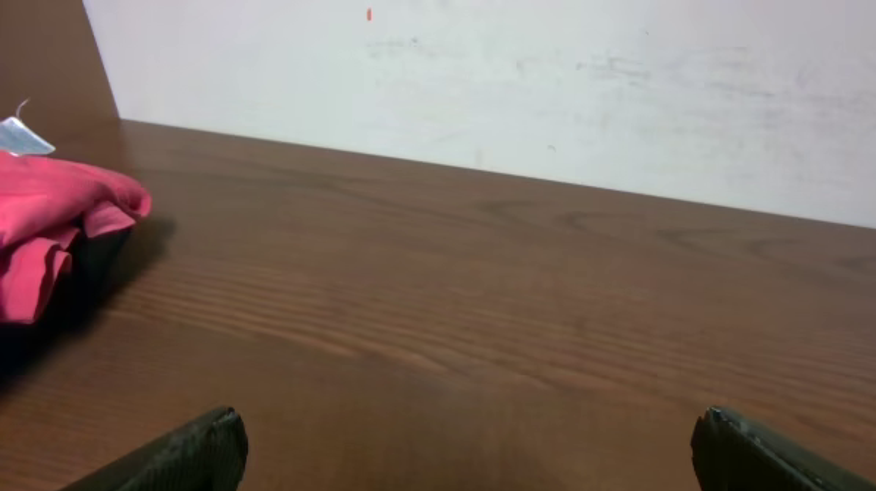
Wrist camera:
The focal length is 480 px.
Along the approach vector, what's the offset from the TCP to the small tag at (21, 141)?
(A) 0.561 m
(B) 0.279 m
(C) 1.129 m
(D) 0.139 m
(B)
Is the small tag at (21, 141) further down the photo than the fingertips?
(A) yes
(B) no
(B)
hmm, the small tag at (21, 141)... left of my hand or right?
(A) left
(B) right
(A)
